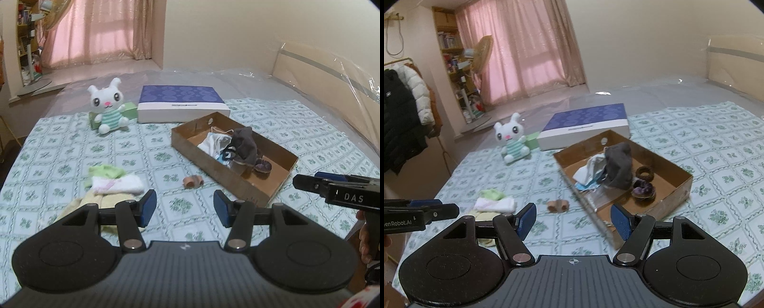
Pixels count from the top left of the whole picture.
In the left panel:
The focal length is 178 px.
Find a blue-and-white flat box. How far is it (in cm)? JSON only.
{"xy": [181, 102], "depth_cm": 68.5}
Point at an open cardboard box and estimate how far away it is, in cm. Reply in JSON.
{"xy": [249, 189], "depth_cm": 37.2}
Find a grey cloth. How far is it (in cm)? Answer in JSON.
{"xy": [245, 144], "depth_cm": 44.4}
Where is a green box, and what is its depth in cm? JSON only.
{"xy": [129, 110], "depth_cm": 65.4}
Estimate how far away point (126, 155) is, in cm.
50.6
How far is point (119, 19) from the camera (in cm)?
149.7
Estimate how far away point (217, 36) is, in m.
1.29
